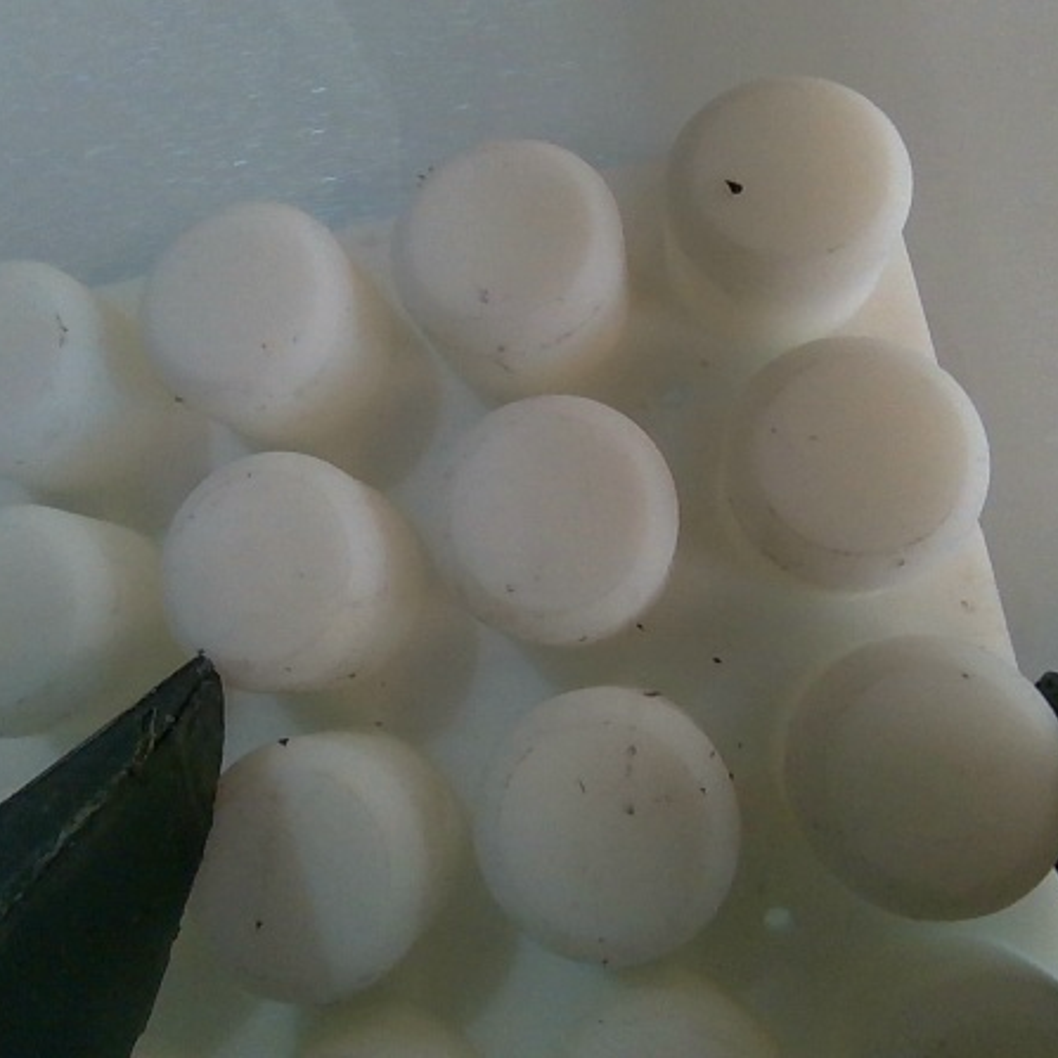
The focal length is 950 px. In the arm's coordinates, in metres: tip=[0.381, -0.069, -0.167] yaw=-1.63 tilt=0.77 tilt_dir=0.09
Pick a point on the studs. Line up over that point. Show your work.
Studs: pixel (555, 517)
Spot straight below the gripper: (616, 712)
Offset right in the picture: about -0.005 m
Offset up in the picture: about 0.019 m
Picture right, in the arm's axes = (cos(yaw), sin(yaw)) = (cos(-1.63), sin(-1.63)) = (-0.059, -0.998)
Picture up, in the arm's axes = (-sin(yaw), cos(yaw)) = (0.998, -0.059)
Move = offset right * picture right + offset up * picture up = -0.005 * (-0.059, -0.998) + 0.019 * (0.998, -0.059) = (0.019, 0.004) m
New position = tip + move = (0.381, -0.069) + (0.019, 0.004) = (0.400, -0.065) m
Length of the move = sqrt(0.019^2 + 0.004^2) = 0.019 m
Lined up before the move (within 0.02 m)? 0.019 < 0.02, so yes
